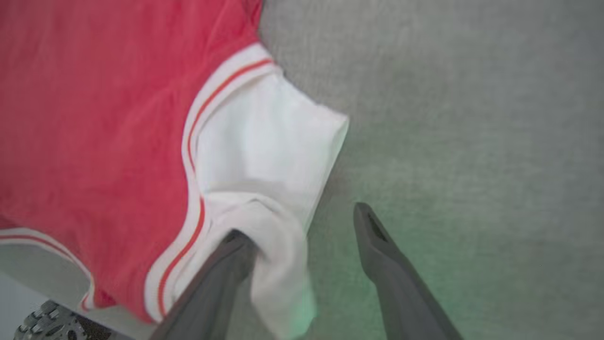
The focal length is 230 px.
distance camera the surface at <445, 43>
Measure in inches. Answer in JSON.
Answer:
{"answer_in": 4.5}
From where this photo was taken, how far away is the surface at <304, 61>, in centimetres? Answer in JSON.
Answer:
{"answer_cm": 13.5}
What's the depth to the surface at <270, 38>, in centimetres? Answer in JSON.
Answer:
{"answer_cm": 13.7}
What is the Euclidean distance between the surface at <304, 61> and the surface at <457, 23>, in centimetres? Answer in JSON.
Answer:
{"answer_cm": 7.9}
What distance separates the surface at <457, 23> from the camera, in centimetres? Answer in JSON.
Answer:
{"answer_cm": 11.1}
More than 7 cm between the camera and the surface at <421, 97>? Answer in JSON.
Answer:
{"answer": true}
